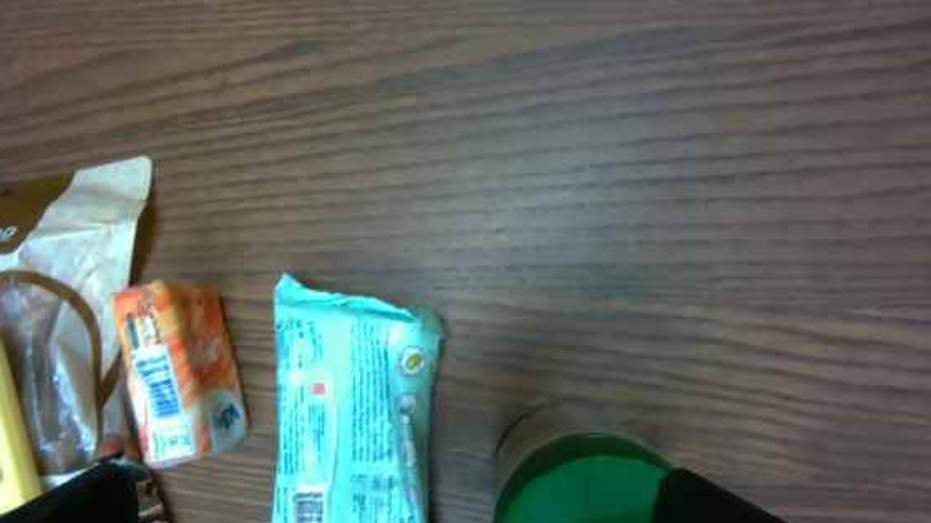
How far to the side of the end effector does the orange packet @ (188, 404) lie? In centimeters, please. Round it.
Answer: left: 9
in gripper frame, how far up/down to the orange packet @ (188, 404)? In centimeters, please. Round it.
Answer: down: 6
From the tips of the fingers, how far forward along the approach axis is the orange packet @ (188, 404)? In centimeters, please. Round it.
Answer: 11
